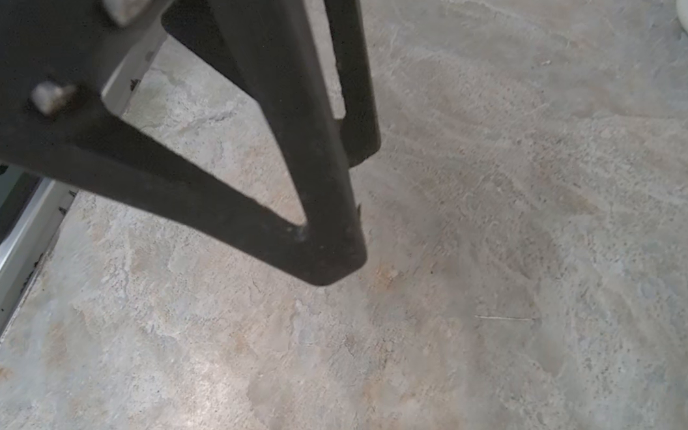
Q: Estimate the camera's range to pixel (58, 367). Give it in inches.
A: about 7.7 inches
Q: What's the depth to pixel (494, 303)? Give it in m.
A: about 0.200 metres
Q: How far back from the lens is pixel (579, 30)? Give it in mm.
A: about 304 millimetres
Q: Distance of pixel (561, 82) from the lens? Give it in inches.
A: about 11.0 inches
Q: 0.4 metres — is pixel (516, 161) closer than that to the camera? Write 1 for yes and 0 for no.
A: 1
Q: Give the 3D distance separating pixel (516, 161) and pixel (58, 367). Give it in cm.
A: about 25.2 centimetres
